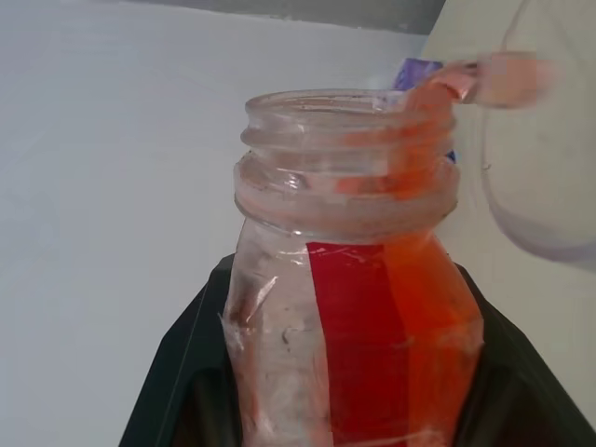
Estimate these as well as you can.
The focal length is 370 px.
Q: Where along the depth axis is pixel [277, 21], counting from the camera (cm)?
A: About 72.5 centimeters
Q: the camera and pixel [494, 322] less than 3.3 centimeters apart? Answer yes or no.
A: No
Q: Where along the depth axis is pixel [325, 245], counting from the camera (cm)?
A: About 6.5 centimeters
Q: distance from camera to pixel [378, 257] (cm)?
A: About 6.3 centimeters
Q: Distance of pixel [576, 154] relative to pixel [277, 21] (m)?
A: About 0.625 meters
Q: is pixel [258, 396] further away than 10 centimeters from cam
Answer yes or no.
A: No
